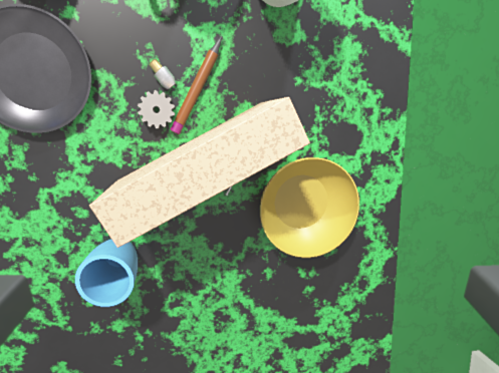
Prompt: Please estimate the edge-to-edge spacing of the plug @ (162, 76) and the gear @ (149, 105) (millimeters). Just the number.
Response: 6

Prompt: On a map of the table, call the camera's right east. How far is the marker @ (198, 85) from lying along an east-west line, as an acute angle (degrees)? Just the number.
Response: 61

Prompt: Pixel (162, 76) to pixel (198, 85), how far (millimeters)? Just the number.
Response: 45

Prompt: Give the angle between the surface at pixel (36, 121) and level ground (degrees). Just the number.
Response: 29

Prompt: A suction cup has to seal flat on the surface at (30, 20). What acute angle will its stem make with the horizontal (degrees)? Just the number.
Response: 63

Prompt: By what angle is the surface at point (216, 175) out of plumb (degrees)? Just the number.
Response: 90

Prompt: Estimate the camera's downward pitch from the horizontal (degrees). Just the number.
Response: 77

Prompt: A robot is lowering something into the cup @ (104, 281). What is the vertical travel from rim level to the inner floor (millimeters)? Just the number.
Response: 93

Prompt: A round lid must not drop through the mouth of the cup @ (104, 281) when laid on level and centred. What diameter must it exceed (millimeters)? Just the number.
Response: 56

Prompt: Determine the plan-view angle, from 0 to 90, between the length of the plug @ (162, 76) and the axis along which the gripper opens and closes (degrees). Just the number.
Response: 53

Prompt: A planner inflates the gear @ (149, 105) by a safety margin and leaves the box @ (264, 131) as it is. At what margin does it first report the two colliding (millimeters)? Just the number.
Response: 31

